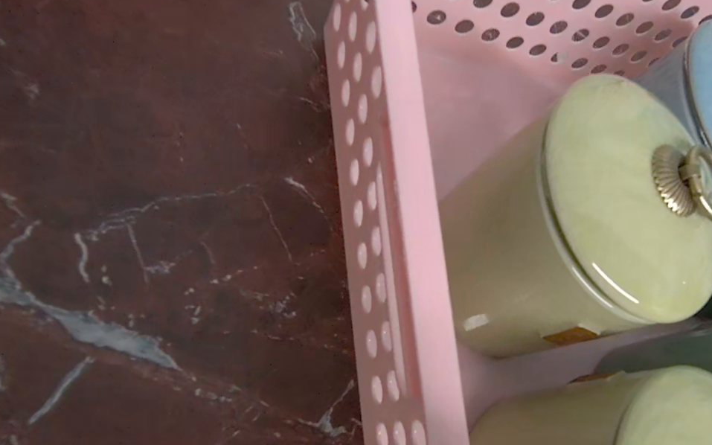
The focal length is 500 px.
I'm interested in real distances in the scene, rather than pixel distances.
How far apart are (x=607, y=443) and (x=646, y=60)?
212mm

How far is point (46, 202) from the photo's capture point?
176mm

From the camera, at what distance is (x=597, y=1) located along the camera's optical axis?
22.9 cm

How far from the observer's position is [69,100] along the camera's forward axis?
0.190 m

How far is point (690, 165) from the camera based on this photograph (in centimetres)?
14.8

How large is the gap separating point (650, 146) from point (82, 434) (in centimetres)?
19.3

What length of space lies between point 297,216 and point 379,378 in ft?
0.232

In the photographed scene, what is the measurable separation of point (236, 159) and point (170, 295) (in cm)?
5.4

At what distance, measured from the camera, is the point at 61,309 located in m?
0.167

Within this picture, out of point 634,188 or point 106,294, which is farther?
point 106,294

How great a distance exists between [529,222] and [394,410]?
0.067 meters

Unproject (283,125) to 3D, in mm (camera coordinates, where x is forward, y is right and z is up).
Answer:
(215, -26, 34)

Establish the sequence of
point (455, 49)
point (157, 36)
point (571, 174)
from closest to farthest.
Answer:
point (571, 174) < point (157, 36) < point (455, 49)

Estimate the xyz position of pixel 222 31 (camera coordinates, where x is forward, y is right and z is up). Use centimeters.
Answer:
(21.9, -4.9, 6.7)

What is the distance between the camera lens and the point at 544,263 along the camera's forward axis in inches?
5.65

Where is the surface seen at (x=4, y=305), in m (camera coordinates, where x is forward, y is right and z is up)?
(0.162, -0.099, -0.024)

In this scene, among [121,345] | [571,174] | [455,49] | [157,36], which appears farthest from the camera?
[455,49]

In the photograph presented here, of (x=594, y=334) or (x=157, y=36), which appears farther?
(x=157, y=36)

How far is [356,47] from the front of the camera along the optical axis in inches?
7.29

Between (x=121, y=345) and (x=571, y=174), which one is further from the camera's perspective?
(x=121, y=345)

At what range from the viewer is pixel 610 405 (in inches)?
5.25

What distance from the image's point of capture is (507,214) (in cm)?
15.5

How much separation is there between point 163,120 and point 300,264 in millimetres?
66
